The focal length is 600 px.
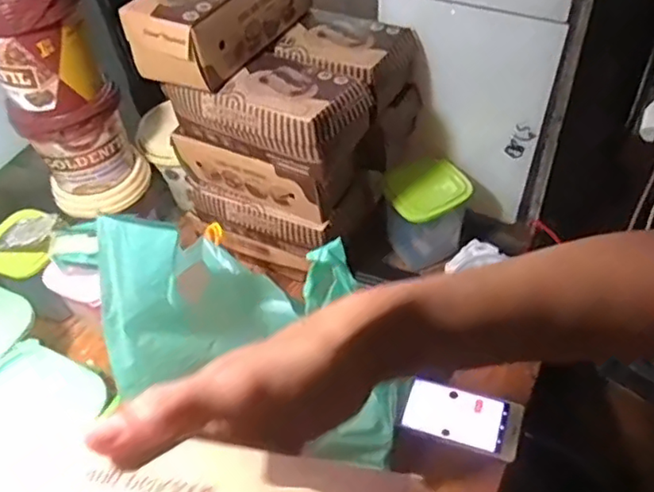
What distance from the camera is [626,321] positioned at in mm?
321

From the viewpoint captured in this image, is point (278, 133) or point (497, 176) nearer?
point (278, 133)

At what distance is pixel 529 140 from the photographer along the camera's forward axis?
2.393 ft

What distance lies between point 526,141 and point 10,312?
0.66m

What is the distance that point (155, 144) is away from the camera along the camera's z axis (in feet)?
2.83

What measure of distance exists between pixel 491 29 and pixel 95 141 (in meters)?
0.48

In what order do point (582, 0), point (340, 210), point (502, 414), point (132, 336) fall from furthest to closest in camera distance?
point (340, 210) > point (502, 414) > point (582, 0) > point (132, 336)

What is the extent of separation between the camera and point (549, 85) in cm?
66.8

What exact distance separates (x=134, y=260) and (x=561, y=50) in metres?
0.48

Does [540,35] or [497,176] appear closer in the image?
[540,35]

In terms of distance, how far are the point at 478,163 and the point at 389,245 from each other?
0.527ft

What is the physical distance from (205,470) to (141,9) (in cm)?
51.1

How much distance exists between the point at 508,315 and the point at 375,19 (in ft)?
1.68

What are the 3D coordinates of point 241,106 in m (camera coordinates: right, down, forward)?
(-0.086, -0.140, 0.608)

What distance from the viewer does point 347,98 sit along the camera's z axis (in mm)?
595

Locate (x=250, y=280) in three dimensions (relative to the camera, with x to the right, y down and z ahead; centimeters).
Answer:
(-6.3, 2.8, 48.6)

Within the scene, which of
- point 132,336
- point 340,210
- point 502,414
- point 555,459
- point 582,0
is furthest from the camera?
point 555,459

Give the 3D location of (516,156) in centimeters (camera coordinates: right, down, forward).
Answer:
(23.6, -11.0, 75.3)

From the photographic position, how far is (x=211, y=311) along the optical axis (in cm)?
48.7

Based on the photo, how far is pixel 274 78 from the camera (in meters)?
0.62

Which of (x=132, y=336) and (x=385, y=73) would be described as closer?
(x=132, y=336)

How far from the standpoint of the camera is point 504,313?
0.961ft

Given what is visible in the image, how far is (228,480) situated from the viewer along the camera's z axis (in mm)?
194
